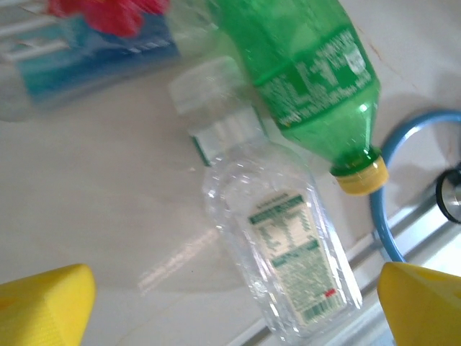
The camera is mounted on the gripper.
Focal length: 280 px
Does the ray from the fingers go within 5 cm of the yellow cap?
(a) Yes
(b) No
=> b
How far apart sideways are the gripper tips and the green label, and in what direction?
(a) 3.0 cm to the left
(b) 3.0 cm to the right
=> b
